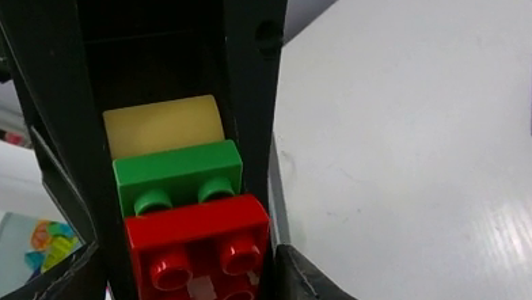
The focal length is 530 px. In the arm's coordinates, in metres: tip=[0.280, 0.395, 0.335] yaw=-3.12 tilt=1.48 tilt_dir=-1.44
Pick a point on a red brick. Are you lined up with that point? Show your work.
Red brick: pixel (196, 284)
Spot straight below the gripper: (190, 252)
Offset right in the picture ≈ 0.013 m
Offset up in the picture ≈ -0.014 m
Picture right, in the arm's axes = (cos(yaw), sin(yaw)) = (cos(-3.12), sin(-3.12)) = (-1.000, -0.022)
Picture up, in the arm's axes = (-sin(yaw), cos(yaw)) = (0.022, -1.000)
Move = offset right * picture right + offset up * picture up = 0.013 * (-1.000, -0.022) + (-0.014) * (0.022, -1.000) = (-0.013, 0.014) m
Goal = tip + move = (0.280, 0.395) + (-0.013, 0.014) = (0.267, 0.409) m
Distance to move = sqrt((-0.013)^2 + 0.014^2) = 0.019 m
Lined up (within 0.02 m)? 0.019 < 0.02, so yes
